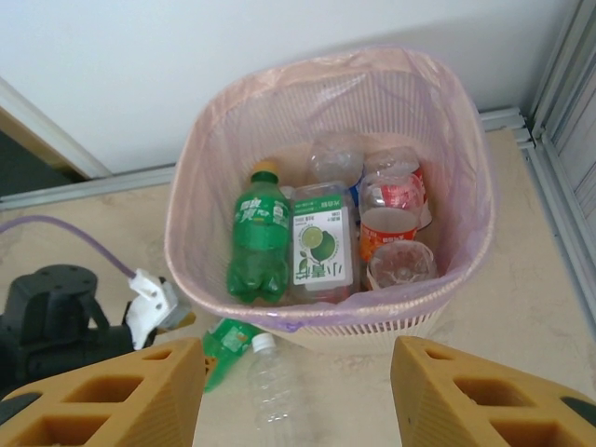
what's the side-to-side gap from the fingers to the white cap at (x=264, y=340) 4.8 centimeters to the left.
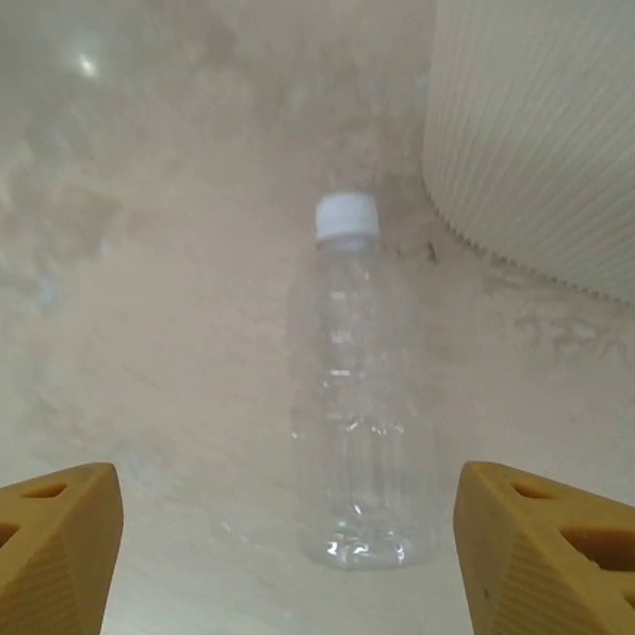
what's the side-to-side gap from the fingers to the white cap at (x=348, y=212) 2.7 centimeters to the right.
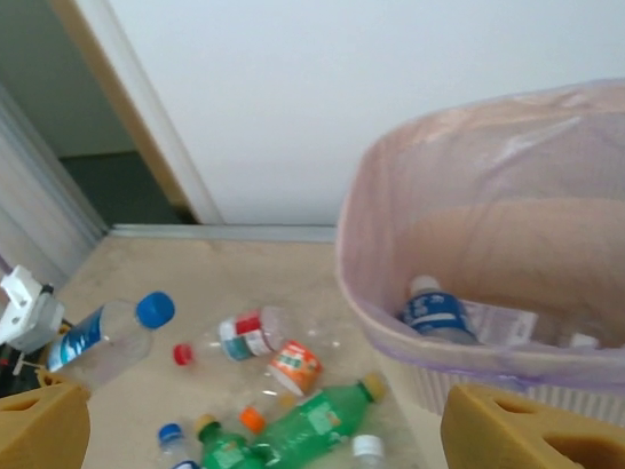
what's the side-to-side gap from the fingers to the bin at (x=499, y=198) 22.2 centimeters to the right.
